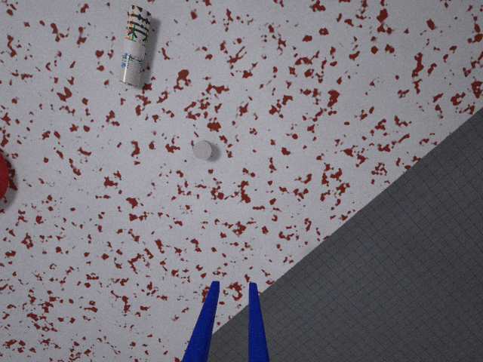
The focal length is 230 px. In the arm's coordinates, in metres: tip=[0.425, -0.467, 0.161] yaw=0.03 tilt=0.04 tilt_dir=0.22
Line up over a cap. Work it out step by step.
Cap: pixel (203, 149)
Where the gripper would land: (237, 207)
Gap right in the image ≈ -0.036 m
Gap up in the image ≈ 0.066 m
Image right, in the arm's axes = (cos(yaw), sin(yaw)) = (cos(0.03), sin(0.03)) = (1.000, 0.030)
Image up, in the arm's axes = (-sin(yaw), cos(yaw)) = (-0.030, 1.000)
Move = gap right × image right + gap up × image up = -0.036 × (1.000, 0.030) + 0.066 × (-0.030, 1.000) = (-0.038, 0.065) m
Goal = tip + move = (0.425, -0.467) + (-0.038, 0.065) = (0.387, -0.402) m
Distance to move = √((-0.038)² + 0.065²) = 0.075 m
Lined up before the move (within 0.02 m)? 0.075 ≥ 0.02, so no
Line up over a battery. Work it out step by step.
Battery: pixel (134, 45)
Where the gripper would land: (237, 207)
Gap right in the image ≈ -0.096 m
Gap up in the image ≈ 0.158 m
Image right, in the arm's axes = (cos(yaw), sin(yaw)) = (cos(0.03), sin(0.03)) = (1.000, 0.030)
Image up, in the arm's axes = (-sin(yaw), cos(yaw)) = (-0.030, 1.000)
Move = gap right × image right + gap up × image up = -0.096 × (1.000, 0.030) + 0.158 × (-0.030, 1.000) = (-0.101, 0.155) m
Goal = tip + move = (0.425, -0.467) + (-0.101, 0.155) = (0.324, -0.312) m
Distance to move = √((-0.101)² + 0.155²) = 0.185 m
Lined up before the move (within 0.02 m)? 0.185 ≥ 0.02, so no
